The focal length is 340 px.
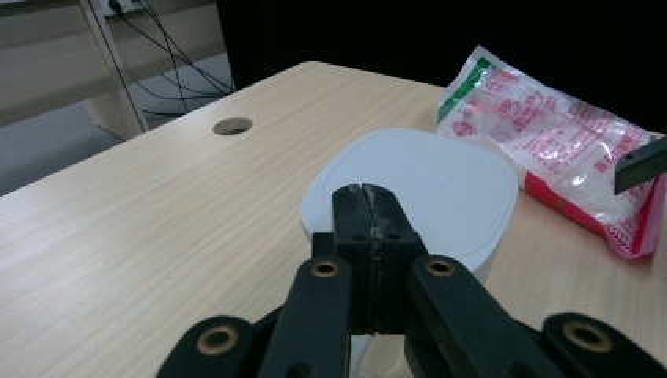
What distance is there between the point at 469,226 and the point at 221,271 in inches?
7.55

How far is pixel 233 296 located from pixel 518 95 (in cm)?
31.1

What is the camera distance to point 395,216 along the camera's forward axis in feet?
0.31

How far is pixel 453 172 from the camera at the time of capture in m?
0.15

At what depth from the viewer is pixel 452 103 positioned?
355mm

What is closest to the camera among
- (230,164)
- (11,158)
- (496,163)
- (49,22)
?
(496,163)

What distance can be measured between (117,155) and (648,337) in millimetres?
489

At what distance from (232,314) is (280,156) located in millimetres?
190

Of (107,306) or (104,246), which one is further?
(104,246)

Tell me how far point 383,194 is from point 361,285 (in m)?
0.05

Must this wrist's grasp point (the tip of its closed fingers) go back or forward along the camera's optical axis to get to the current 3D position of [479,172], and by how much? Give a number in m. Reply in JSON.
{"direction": "forward", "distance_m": 0.037}

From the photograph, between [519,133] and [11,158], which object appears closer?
[519,133]

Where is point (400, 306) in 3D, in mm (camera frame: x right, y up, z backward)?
(16, -29, -84)

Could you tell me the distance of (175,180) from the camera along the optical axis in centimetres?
34.4

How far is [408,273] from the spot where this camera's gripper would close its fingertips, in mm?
34

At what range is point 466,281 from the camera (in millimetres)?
69

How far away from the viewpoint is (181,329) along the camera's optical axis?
21.5 cm

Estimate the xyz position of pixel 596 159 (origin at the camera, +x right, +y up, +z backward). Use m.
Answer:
(0.204, 0.023, -0.262)

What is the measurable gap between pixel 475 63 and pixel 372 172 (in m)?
0.28

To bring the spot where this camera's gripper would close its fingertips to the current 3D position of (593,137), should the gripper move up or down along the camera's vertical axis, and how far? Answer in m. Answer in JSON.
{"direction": "up", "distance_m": 0.048}

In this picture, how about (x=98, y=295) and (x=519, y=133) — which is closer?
(x=98, y=295)

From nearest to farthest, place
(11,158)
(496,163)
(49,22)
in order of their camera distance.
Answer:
(496,163)
(49,22)
(11,158)

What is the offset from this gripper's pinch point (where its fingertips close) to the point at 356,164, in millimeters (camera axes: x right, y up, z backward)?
(1, 19, -49)

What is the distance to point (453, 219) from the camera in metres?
0.12

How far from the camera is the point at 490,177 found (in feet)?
0.48

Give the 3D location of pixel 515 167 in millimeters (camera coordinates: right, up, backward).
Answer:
(155, 19, -291)

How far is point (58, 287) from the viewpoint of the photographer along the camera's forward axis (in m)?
0.24
